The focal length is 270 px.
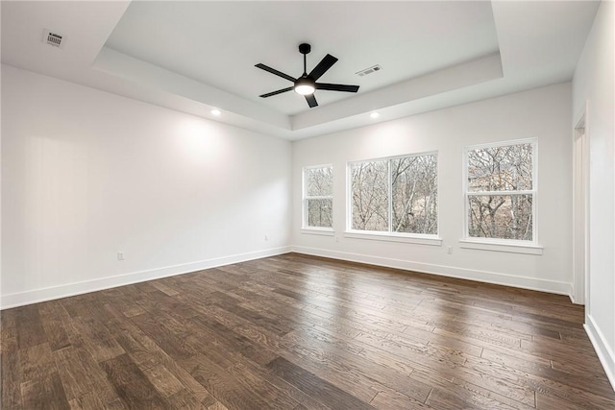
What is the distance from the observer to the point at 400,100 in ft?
14.1

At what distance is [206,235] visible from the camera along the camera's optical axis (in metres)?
5.12

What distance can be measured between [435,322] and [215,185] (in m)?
4.30

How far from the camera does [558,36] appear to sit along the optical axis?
2.60m

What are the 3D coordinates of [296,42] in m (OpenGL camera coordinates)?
(-0.13, 1.95, -3.23)

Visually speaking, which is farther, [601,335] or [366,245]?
[366,245]

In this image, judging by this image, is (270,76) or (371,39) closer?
(371,39)

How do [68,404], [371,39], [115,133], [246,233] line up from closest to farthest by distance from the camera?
[68,404]
[371,39]
[115,133]
[246,233]

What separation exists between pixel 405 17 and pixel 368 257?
3991 millimetres

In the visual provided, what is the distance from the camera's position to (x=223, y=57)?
3566 mm

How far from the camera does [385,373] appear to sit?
193 centimetres

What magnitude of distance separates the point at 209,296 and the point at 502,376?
124 inches

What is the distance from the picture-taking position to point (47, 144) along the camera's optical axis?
3.46m

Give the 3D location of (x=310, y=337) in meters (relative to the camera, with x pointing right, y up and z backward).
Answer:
(0.03, -1.21, -2.46)

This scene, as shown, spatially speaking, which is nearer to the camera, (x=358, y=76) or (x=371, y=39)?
(x=371, y=39)

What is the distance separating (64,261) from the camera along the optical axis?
3.56 metres

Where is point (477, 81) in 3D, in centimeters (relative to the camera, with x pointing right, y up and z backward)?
(227, 166, -360)

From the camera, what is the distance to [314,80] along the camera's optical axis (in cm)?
320

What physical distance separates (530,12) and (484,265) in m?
3.25

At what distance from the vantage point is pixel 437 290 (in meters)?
3.74

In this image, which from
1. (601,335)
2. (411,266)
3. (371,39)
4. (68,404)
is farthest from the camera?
(411,266)

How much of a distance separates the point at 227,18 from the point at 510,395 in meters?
3.98

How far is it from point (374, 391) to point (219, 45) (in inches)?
151
